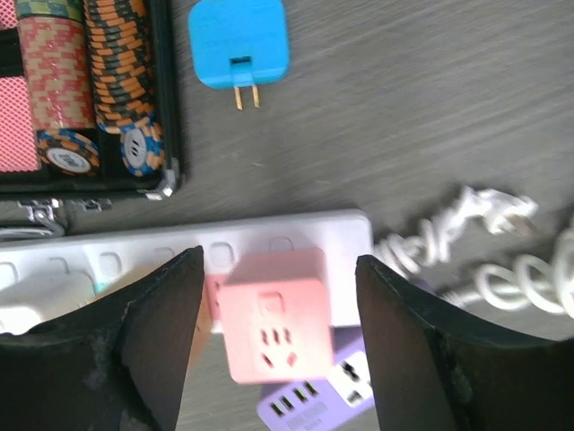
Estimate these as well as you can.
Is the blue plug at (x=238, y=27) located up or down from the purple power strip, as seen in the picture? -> Up
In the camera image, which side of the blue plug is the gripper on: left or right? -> Right
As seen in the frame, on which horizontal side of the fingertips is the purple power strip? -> Right
